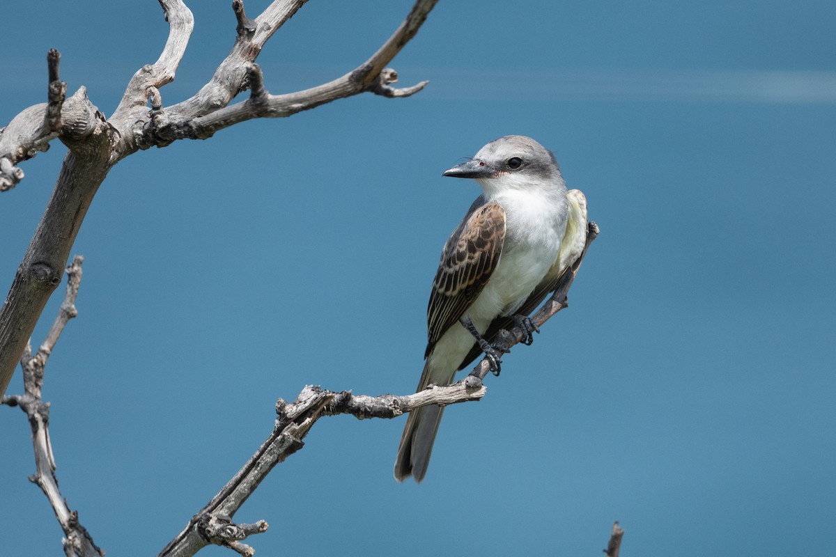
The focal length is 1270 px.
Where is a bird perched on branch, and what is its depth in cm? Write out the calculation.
Position in the image: (492, 271)
Endpoints: (402, 478), (547, 150)
Span in the image = √((547 - 402)² + (478 - 150)²) = 359 px
True span ≈ 20.0 cm
Depth = focal length × true span / span in the image = 1270 × 20.0 / 359 = 70.8 cm
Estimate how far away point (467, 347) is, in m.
0.73
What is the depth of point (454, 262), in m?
0.71
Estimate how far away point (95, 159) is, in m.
0.49
